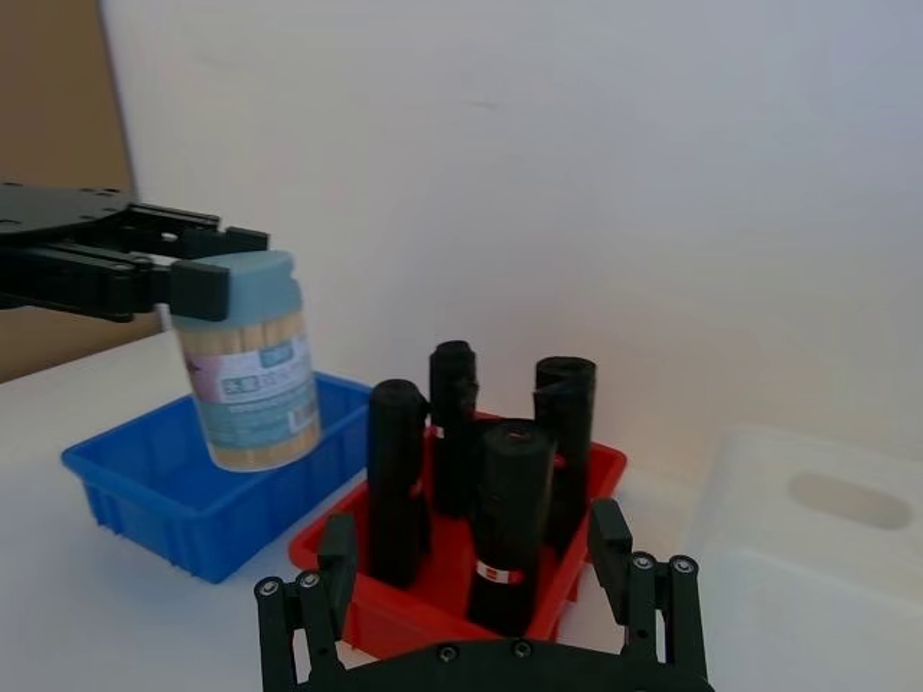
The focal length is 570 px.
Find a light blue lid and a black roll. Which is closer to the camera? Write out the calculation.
Light blue lid: at (264, 291), depth ≈ 20.6 cm
Black roll: at (398, 519), depth ≈ 40.6 cm
Compare the depths: 20.6 < 40.6
Closer: light blue lid
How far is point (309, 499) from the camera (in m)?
0.511
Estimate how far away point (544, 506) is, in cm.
34.1
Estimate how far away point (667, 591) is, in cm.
13.8
